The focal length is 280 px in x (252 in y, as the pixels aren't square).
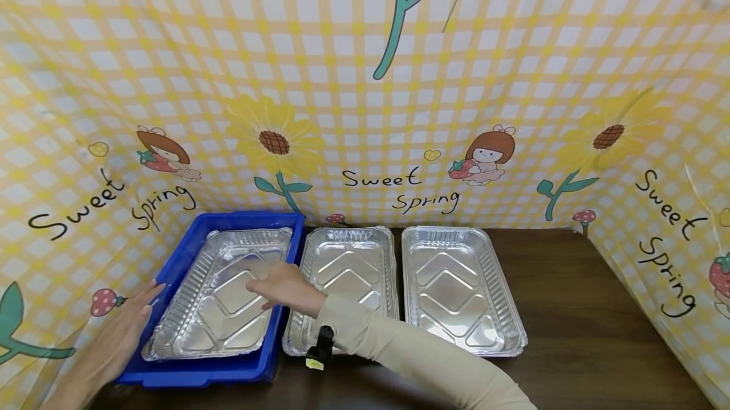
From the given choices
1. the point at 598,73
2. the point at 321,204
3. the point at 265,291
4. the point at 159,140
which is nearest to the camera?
the point at 265,291

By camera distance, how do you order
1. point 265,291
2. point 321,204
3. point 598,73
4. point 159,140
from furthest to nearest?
point 321,204, point 159,140, point 598,73, point 265,291

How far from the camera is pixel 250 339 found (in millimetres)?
515

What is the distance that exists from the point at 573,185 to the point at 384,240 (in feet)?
1.476

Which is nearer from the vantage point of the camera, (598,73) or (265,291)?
(265,291)

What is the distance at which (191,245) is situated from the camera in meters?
0.608

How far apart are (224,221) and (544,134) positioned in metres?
0.723

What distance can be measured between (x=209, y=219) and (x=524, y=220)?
784 mm

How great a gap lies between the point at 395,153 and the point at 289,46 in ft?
0.810

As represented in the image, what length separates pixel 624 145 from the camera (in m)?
0.550

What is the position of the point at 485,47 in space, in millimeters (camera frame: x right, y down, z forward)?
(151, -243, 386)

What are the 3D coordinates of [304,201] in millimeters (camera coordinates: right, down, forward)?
(-172, -9, 660)

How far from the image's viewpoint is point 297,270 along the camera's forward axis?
1.342ft

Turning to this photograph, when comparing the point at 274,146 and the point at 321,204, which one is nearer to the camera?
the point at 274,146

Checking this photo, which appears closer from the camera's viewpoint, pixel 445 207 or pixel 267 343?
pixel 267 343

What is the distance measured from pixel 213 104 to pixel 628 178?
82.9 centimetres

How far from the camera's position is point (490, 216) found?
0.706m

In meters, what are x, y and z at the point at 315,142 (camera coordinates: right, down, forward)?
(-0.108, -0.123, 0.489)

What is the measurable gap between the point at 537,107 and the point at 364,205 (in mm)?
392

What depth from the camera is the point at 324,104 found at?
429mm

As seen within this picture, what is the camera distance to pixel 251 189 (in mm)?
615

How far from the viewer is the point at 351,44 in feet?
1.178

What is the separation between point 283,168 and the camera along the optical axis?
0.564 m
